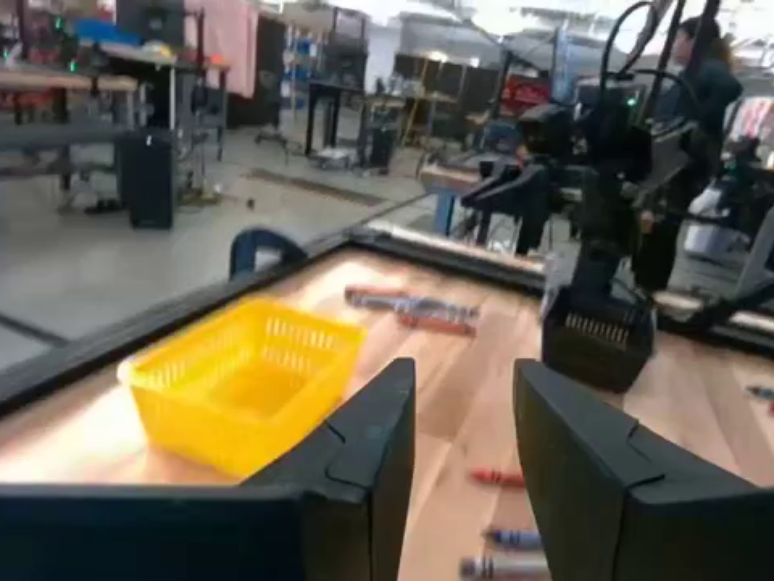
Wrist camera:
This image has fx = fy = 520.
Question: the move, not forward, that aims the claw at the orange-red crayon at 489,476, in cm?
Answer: 3.7 to the right, then 19.4 down

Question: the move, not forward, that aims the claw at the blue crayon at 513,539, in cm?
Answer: 4.5 to the right, then 19.6 down

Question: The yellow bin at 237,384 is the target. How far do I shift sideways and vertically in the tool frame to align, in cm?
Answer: 16.1 to the left, then 15.7 down

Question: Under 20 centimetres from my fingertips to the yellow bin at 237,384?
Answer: No

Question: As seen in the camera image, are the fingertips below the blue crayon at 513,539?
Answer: No

